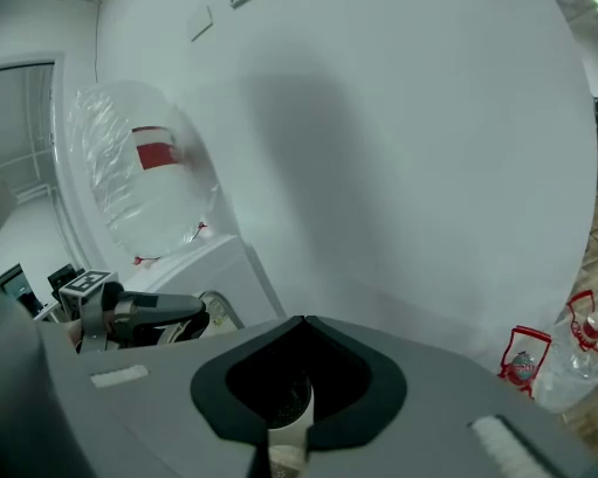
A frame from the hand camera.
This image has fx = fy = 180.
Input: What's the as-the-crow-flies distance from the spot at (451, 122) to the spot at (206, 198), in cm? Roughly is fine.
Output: 56 cm
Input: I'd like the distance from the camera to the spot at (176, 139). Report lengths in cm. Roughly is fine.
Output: 35 cm
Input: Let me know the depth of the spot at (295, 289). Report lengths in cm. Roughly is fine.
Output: 51 cm
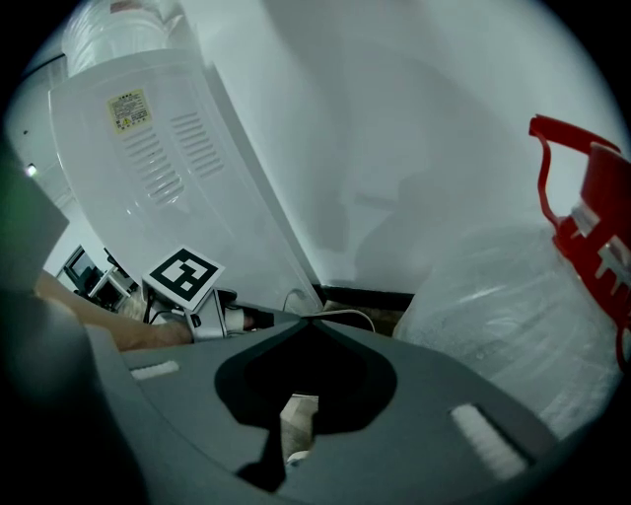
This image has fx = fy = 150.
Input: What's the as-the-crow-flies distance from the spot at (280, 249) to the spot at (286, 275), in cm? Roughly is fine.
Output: 7 cm
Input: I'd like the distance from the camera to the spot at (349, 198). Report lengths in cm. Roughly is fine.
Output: 26 cm
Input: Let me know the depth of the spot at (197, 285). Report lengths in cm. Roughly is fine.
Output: 12 cm
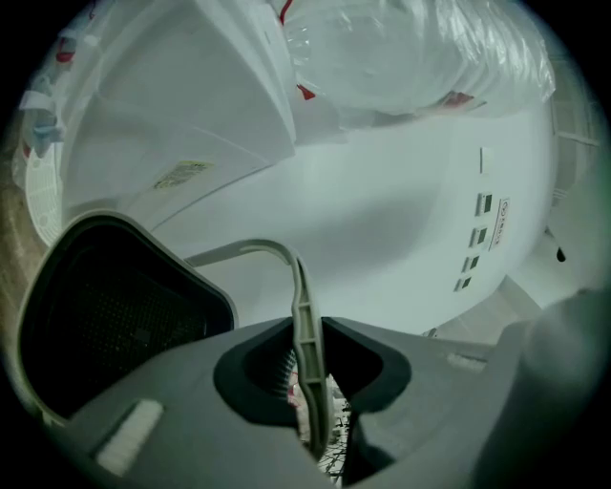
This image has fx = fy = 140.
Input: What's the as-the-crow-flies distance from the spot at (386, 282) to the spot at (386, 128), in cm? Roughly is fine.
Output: 43 cm
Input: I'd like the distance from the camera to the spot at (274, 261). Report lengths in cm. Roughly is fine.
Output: 39 cm
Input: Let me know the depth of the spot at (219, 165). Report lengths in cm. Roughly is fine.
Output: 15 cm
